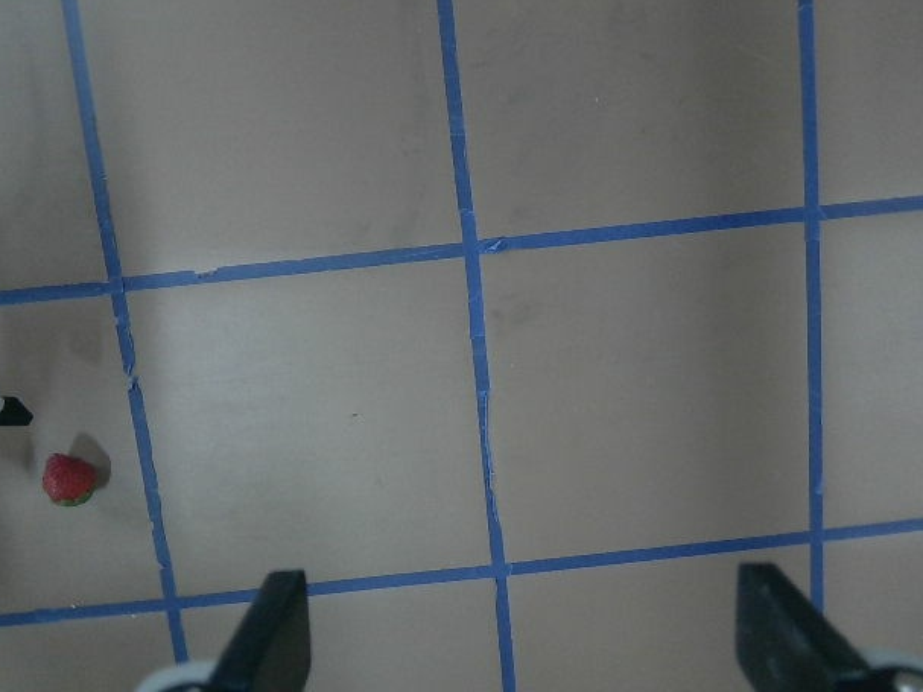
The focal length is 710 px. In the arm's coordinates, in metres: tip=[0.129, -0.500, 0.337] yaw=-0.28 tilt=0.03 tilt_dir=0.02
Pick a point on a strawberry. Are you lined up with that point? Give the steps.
Strawberry: at (69, 478)
Going straight down, the gripper lands at: (474, 365)
Error right in the image ≈ -0.277 m
Error up in the image ≈ -0.068 m
Image right, in the arm's axes = (cos(yaw), sin(yaw)) = (cos(-0.28), sin(-0.28)) = (0.961, -0.276)
Image up, in the arm's axes = (-sin(yaw), cos(yaw)) = (0.276, 0.961)
Move = error right × image right + error up × image up = -0.277 × (0.961, -0.276) + (-0.068) × (0.276, 0.961) = (-0.285, 0.011) m
Target = tip + move = (0.129, -0.500) + (-0.285, 0.011) = (-0.156, -0.489) m
Distance to move = √((-0.285)² + 0.011²) = 0.285 m
Lined up (within 0.02 m)? 0.285 ≥ 0.02, so no
